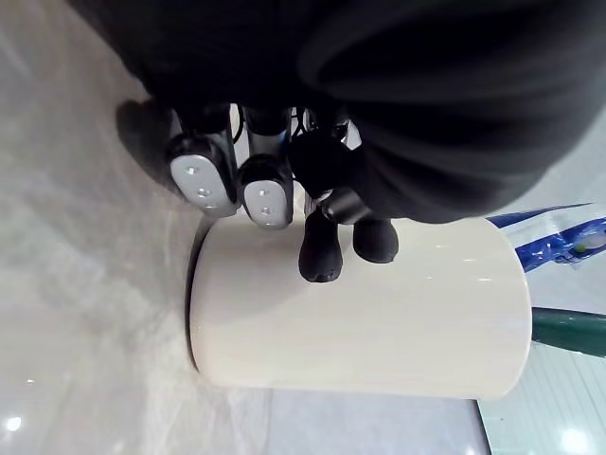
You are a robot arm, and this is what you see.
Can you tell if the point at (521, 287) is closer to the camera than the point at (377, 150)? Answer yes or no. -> No.
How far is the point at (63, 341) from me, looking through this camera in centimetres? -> Maybe 6.6 cm.
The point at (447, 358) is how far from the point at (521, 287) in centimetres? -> My estimate is 4.8 cm.
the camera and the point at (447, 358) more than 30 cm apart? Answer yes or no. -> No.
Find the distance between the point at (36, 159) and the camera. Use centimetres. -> The camera is 5.9 cm from the point at (36, 159).
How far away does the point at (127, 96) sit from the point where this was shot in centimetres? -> Maybe 8.7 cm.
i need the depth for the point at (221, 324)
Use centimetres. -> Roughly 13.3 cm from the viewpoint.
